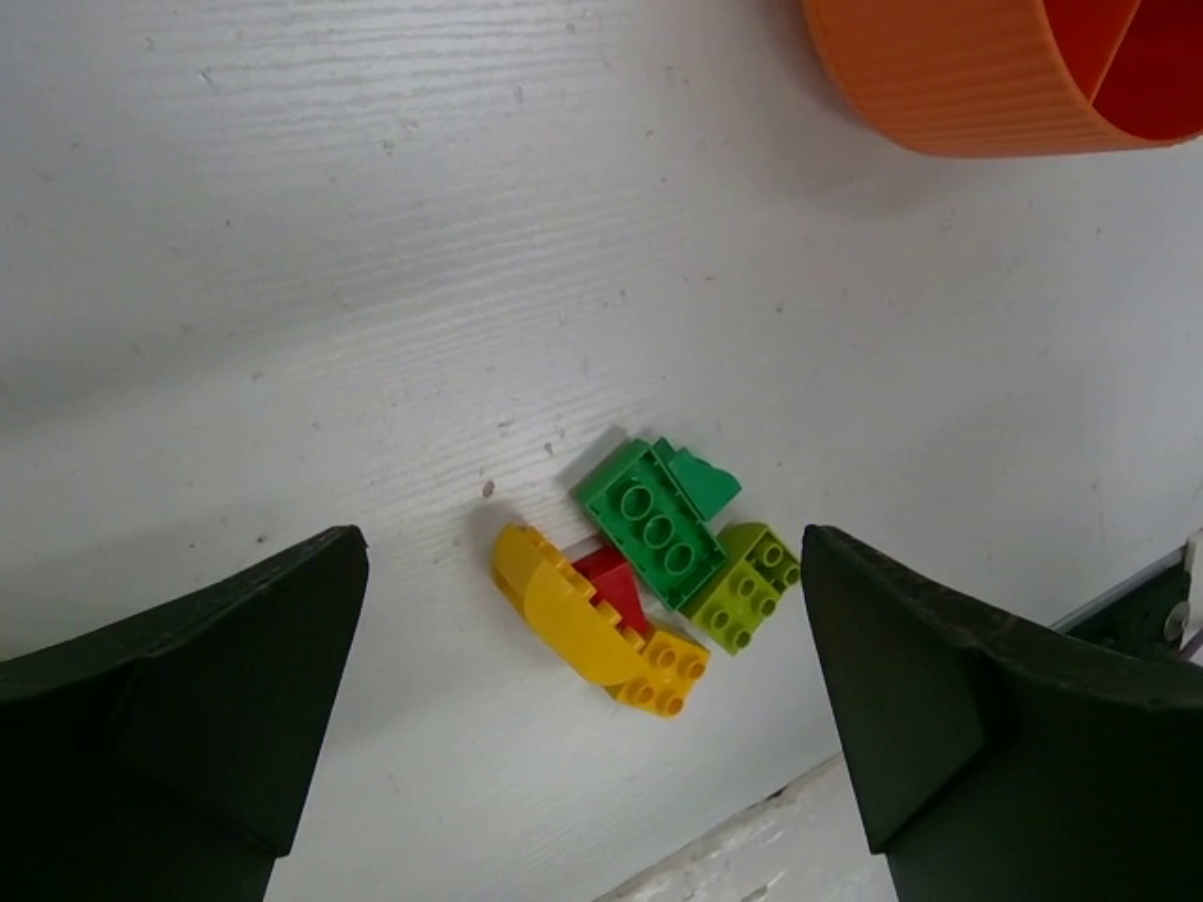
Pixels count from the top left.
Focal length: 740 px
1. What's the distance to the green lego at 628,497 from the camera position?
26.1 centimetres
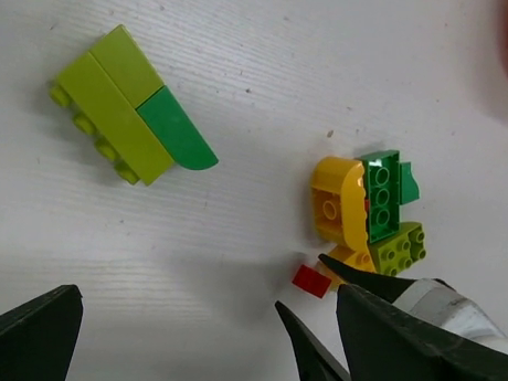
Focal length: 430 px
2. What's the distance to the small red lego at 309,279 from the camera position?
30.5 centimetres
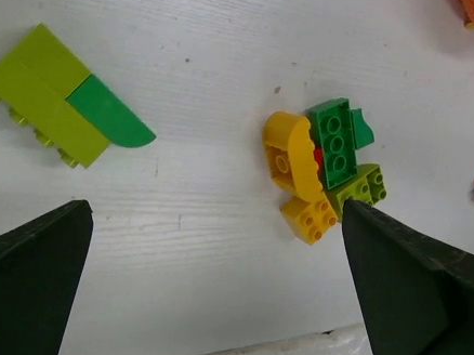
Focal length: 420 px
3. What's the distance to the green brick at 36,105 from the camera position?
19.9 centimetres
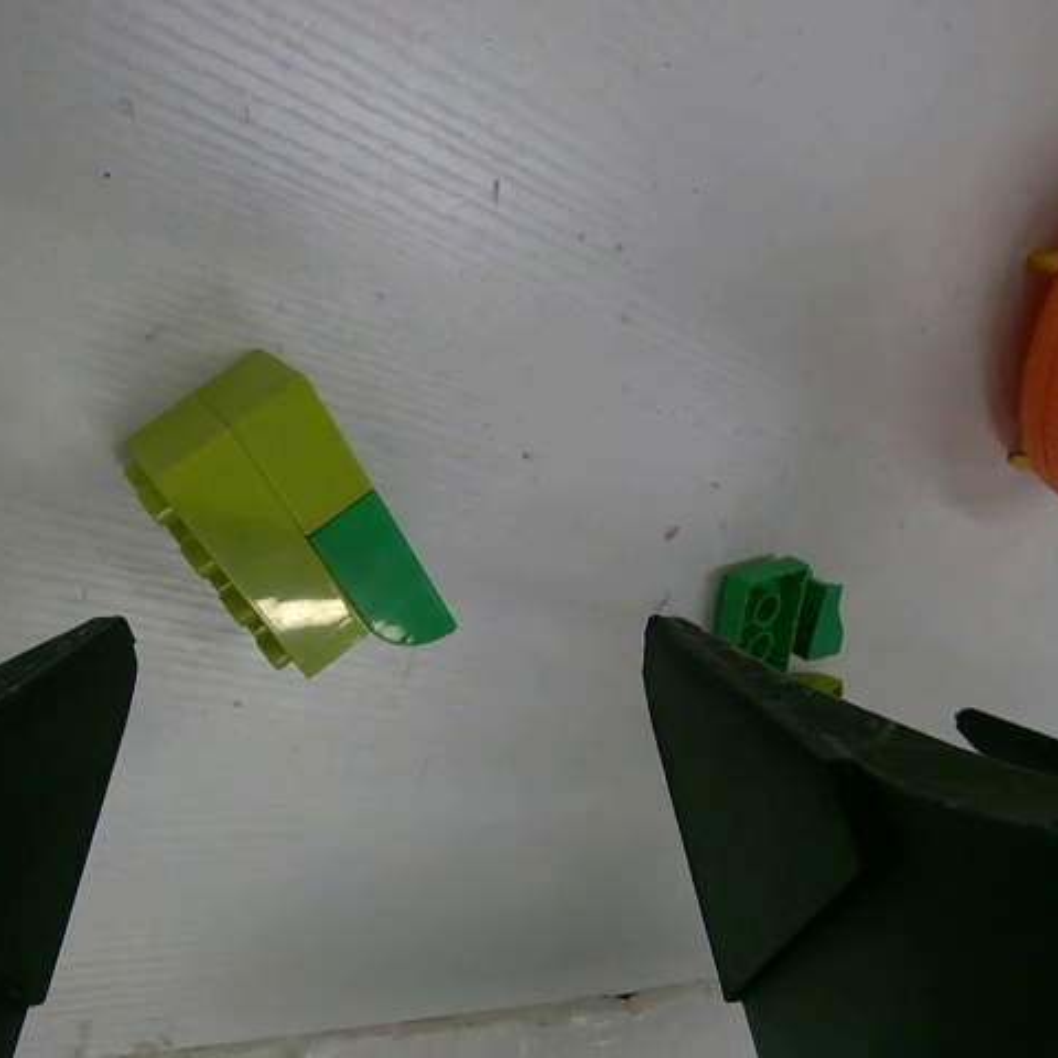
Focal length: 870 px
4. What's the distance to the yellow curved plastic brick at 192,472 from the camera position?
17.5 centimetres
